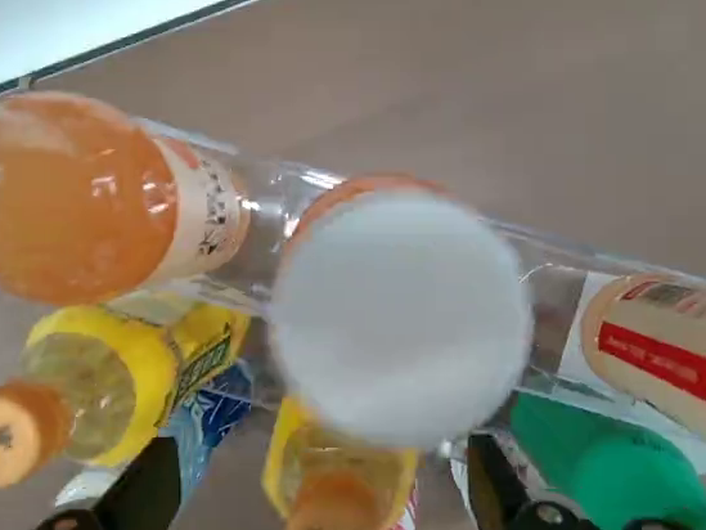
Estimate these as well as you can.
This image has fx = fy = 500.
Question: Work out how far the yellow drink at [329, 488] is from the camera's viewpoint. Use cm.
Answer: 16.8

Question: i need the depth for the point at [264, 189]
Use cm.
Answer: 26.0

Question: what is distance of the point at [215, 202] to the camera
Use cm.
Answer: 20.0

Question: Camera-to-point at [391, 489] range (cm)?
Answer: 19.4

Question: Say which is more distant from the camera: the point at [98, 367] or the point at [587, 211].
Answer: point at [587, 211]

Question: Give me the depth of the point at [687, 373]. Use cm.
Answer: 17.8

